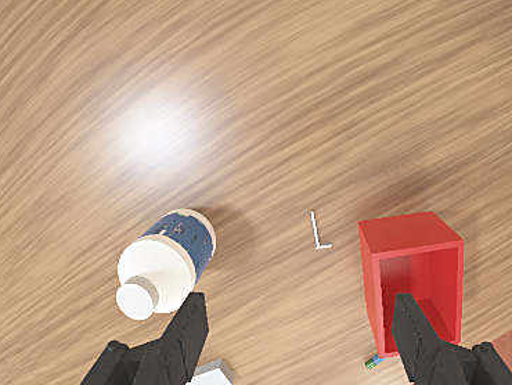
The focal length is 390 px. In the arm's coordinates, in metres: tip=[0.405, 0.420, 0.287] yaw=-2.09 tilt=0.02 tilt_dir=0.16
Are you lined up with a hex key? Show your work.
Hex key: pixel (316, 233)
Where the gripper would land: (303, 193)
Error right in the image ≈ 0.013 m
Error up in the image ≈ -0.039 m
Image right, in the arm's axes = (cos(yaw), sin(yaw)) = (cos(-2.09), sin(-2.09)) = (-0.496, -0.868)
Image up, in the arm's axes = (-sin(yaw), cos(yaw)) = (0.868, -0.496)
Move = error right × image right + error up × image up = 0.013 × (-0.496, -0.868) + (-0.039) × (0.868, -0.496) = (-0.040, 0.008) m
New position = tip + move = (0.405, 0.420) + (-0.040, 0.008) = (0.365, 0.428) m
Distance to move = √((-0.040)² + 0.008²) = 0.041 m
Lined up (within 0.02 m)? 0.041 ≥ 0.02, so no
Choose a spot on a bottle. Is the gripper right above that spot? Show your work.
Bottle: pixel (165, 263)
Where the gripper would land: (303, 193)
Error right in the image ≈ -0.104 m
Error up in the image ≈ -0.030 m
Image right, in the arm's axes = (cos(yaw), sin(yaw)) = (cos(-2.09), sin(-2.09)) = (-0.496, -0.868)
Image up, in the arm's axes = (-sin(yaw), cos(yaw)) = (0.868, -0.496)
Move = error right × image right + error up × image up = -0.104 × (-0.496, -0.868) + (-0.030) × (0.868, -0.496) = (0.026, 0.105) m
New position = tip + move = (0.405, 0.420) + (0.026, 0.105) = (0.431, 0.525) m
Distance to move = √(0.026² + 0.105²) = 0.108 m
Lined up (within 0.02 m)? 0.108 ≥ 0.02, so no
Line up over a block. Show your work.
Block: pixel (211, 378)
Where the gripper would land: (303, 193)
Error right in the image ≈ -0.106 m
Error up in the image ≈ -0.215 m
Image right, in the arm's axes = (cos(yaw), sin(yaw)) = (cos(-2.09), sin(-2.09)) = (-0.496, -0.868)
Image up, in the arm's axes = (-sin(yaw), cos(yaw)) = (0.868, -0.496)
Move = error right × image right + error up × image up = -0.106 × (-0.496, -0.868) + (-0.215) × (0.868, -0.496) = (-0.134, 0.199) m
New position = tip + move = (0.405, 0.420) + (-0.134, 0.199) = (0.271, 0.619) m
Distance to move = √((-0.134)² + 0.199²) = 0.240 m
Lined up already (within 0.02 m)? 0.240 ≥ 0.02, so no
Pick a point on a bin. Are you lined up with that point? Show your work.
Bin: pixel (411, 273)
Where the gripper would land: (303, 193)
Error right in the image ≈ 0.114 m
Error up in the image ≈ -0.083 m
Image right, in the arm's axes = (cos(yaw), sin(yaw)) = (cos(-2.09), sin(-2.09)) = (-0.496, -0.868)
Image up, in the arm's axes = (-sin(yaw), cos(yaw)) = (0.868, -0.496)
Move = error right × image right + error up × image up = 0.114 × (-0.496, -0.868) + (-0.083) × (0.868, -0.496) = (-0.129, -0.058) m
New position = tip + move = (0.405, 0.420) + (-0.129, -0.058) = (0.276, 0.362) m
Distance to move = √((-0.129)² + (-0.058)²) = 0.141 m
Lined up (within 0.02 m)? 0.141 ≥ 0.02, so no
